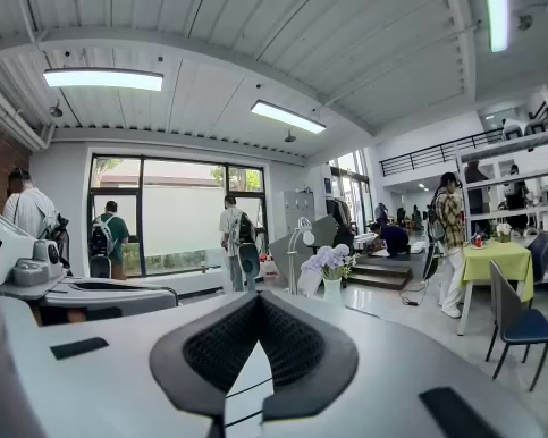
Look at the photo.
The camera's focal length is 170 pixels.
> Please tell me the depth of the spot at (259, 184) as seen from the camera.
386 centimeters
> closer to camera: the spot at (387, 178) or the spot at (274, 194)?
the spot at (274, 194)
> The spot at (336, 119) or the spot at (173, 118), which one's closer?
the spot at (173, 118)
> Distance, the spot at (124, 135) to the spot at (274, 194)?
304 centimeters
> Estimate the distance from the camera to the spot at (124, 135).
204 centimeters
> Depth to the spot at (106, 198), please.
216 centimeters
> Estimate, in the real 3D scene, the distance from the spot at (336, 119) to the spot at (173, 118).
264 centimeters
